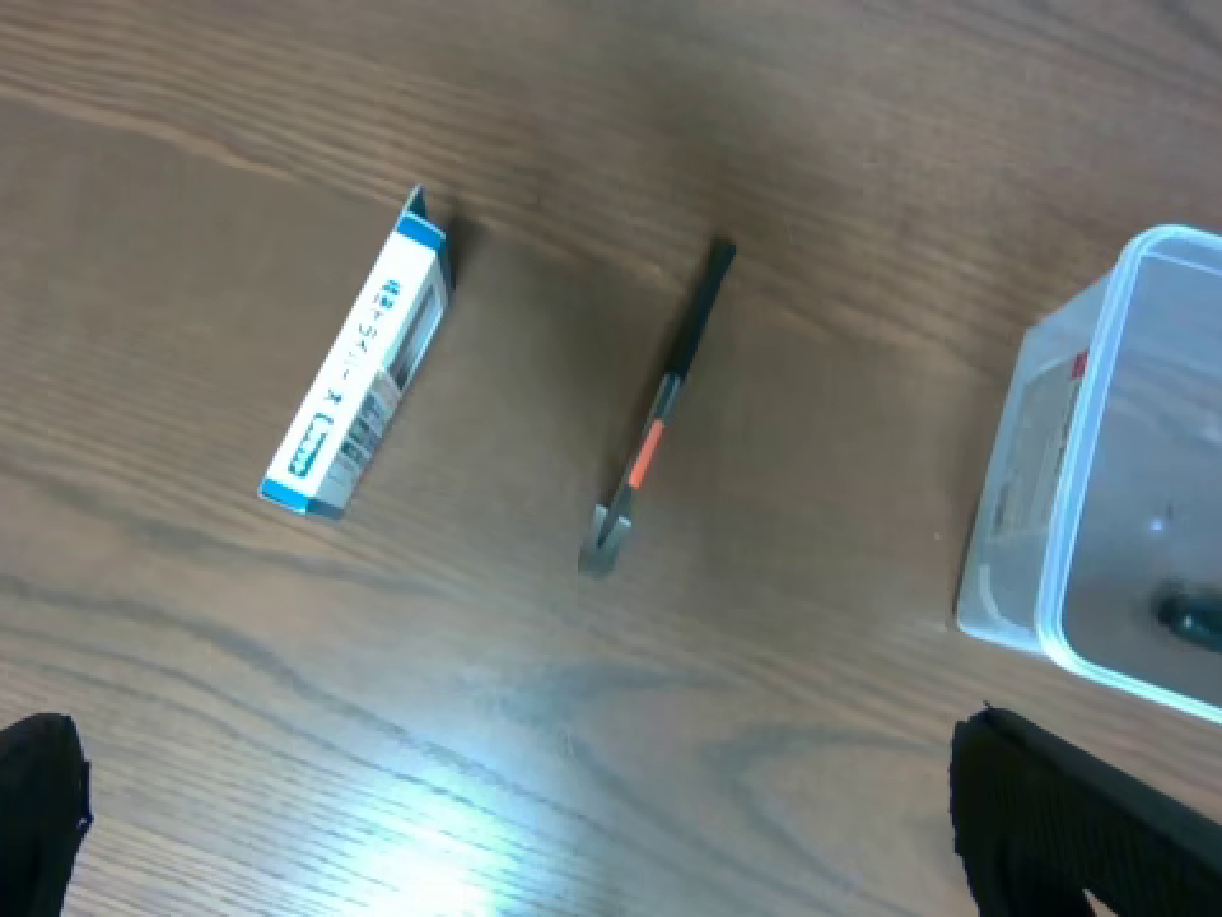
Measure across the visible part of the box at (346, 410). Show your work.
Physical span ≈ 13.3 cm
Edge pixels: (295, 511), (440, 231)
Span in pixels = sqrt((440 - 295)^2 + (511 - 231)^2) = 315 px
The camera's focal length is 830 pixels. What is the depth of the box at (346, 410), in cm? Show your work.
Depth = focal length * physical span / span in pixels = 830 * 13.3 / 315 = 35.0 cm
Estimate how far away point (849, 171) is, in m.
0.440
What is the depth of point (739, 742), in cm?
39.1
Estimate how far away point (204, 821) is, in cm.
38.7
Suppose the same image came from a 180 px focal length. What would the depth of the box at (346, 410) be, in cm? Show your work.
Depth = focal length * physical span / span in pixels = 180 * 13.3 / 315 = 7.6 cm
